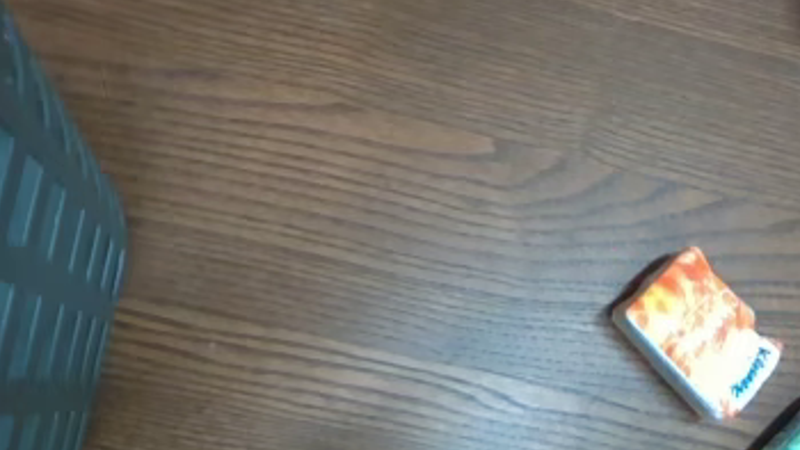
If you cut the picture in two and binned the half without the packet at column 686, row 318, which half, right or left, did you bin?

left

A puck slides from the packet at column 686, row 318 horizontally toward the left border of the image. Will it go over the image's central vertical line?

yes

